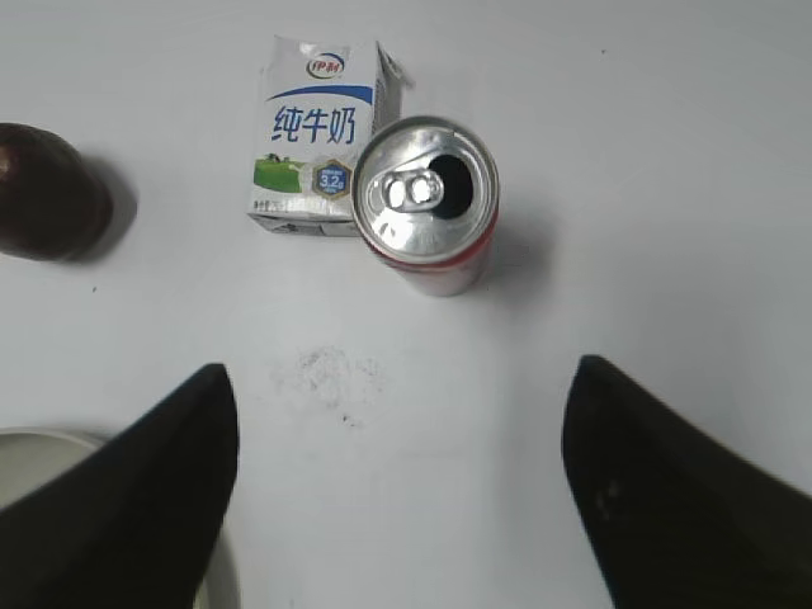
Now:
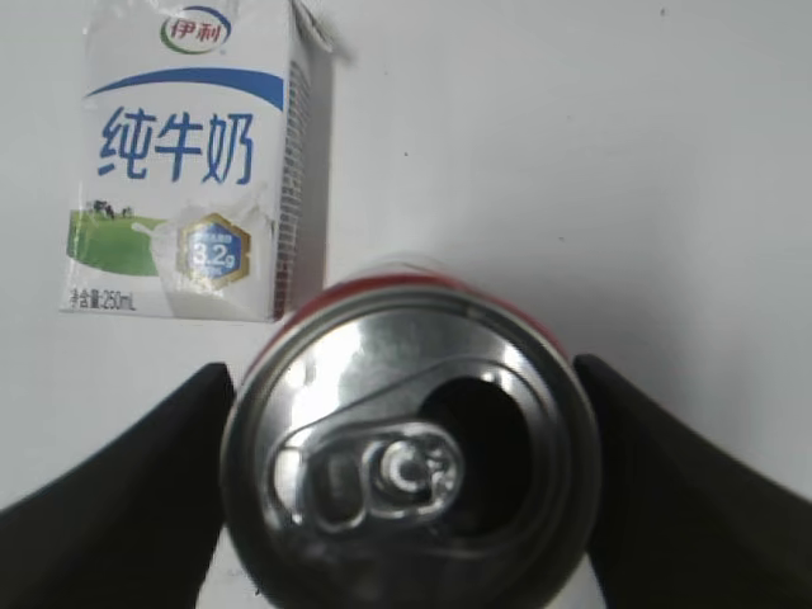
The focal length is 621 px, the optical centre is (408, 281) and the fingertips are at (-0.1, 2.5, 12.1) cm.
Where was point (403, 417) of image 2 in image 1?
[420, 169]
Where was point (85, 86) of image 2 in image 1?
[266, 95]
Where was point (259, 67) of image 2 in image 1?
[359, 83]
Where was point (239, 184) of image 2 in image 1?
[346, 143]
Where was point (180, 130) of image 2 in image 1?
[316, 117]
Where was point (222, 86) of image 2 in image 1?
[339, 94]
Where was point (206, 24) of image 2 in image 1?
[331, 63]
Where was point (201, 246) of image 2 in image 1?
[325, 177]
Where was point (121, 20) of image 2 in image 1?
[288, 60]
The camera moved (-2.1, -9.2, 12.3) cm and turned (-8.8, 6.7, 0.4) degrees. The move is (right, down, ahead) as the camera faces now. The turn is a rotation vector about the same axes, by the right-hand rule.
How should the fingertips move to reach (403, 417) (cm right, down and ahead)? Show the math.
Same point in image 1: (420, 169)
Lens distortion: small
Without the rotation = (420, 169) rotated by (8.8, -6.7, -0.4) degrees = (345, 66)
Disparity in y = 66 - 417 = -351 px
Pixels from centre = 66 - 281 = -215 px
Depth = (focal length × move down - pixels from centre × move ahead) / disparity = (621 × (-9.2) - (-215) × 12.3) / (-351) = (-5713.2 - (-2644.5)) / (-351) = -3068.7 / (-351) = 8.7 cm
Right of the camera = (x - centre x) × depth / focal length = (403 - 408) × 8.7 / 621 = -0.1 cm
Down from the camera = (y - centre y) × depth / focal length = (417 - 281) × 8.7 / 621 = 1.9 cm
From the fingertips = (right, down, depth) - fingertips = (-0.1, 1.9, 8.7) - (-0.1, 2.5, 12.1) = (0.0, -0.6, -3.4) cm
If I closed now, would that point be between the fingertips? no
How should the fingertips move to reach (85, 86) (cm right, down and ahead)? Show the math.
Same point in image 1: (266, 95)
Lens distortion: small
Without the rotation = (266, 95) rotated by (8.8, -6.7, -0.4) degrees = (174, -23)
Disparity in y = -23 - 86 = -109 px
Pixels from centre = -23 - 281 = -304 px
Depth = (focal length × move down - pixels from centre × move ahead) / disparity = (621 × (-9.2) - (-304) × 12.3) / (-109) = (-5713.2 - (-3739.2)) / (-109) = -1974 / (-109) = 18.1 cm
Right of the camera = (x - centre x) × depth / focal length = (85 - 408) × 18.1 / 621 = -9.4 cm
Down from the camera = (y - centre y) × depth / focal length = (86 - 281) × 18.1 / 621 = -5.7 cm
From the fingertips = (right, down, depth) - fingertips = (-9.4, -5.7, 18.1) - (-0.1, 2.5, 12.1) = (-9.3, -8.2, 6.0) cm
If I closed now, would that point be between the fingertips? no
